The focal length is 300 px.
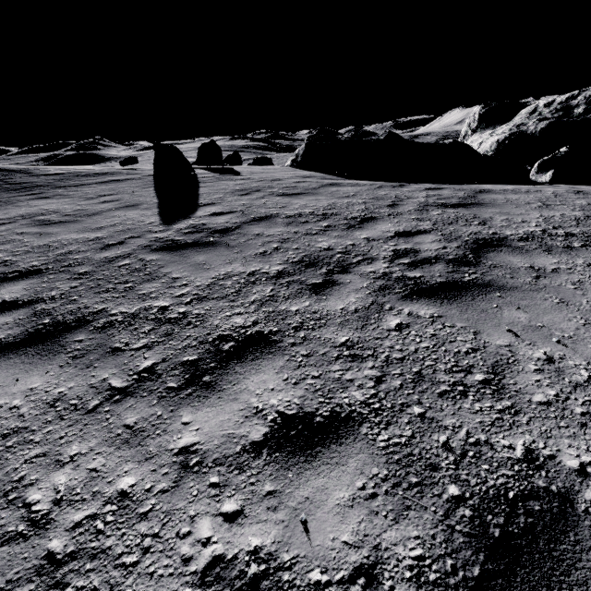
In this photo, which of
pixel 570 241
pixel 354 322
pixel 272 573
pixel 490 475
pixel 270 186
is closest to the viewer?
pixel 272 573

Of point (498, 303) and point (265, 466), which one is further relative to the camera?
point (498, 303)

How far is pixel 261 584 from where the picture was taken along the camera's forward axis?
131 centimetres

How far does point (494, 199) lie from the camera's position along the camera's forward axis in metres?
6.78

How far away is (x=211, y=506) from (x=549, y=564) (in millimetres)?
1609

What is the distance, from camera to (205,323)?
3096mm

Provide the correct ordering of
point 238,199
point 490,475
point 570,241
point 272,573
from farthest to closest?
point 238,199
point 570,241
point 490,475
point 272,573

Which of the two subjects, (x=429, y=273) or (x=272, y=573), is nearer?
(x=272, y=573)

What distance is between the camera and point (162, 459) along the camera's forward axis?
184 cm

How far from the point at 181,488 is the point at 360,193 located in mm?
7813

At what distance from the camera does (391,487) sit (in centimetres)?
162

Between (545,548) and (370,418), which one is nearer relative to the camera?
(545,548)

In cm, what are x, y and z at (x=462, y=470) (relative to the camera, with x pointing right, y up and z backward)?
(94, -99, -167)

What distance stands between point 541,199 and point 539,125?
13.0m

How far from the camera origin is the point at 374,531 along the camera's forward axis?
1.45 meters

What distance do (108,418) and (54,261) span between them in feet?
13.2

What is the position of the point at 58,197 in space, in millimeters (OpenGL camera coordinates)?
(-7584, 3149, -9461)

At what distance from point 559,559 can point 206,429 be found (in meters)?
1.93

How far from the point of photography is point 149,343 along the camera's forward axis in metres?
2.86

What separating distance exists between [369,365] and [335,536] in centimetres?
123

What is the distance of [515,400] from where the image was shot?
2053mm

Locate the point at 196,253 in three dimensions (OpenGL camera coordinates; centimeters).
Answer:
(-162, 68, -482)

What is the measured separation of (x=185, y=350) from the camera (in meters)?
2.74
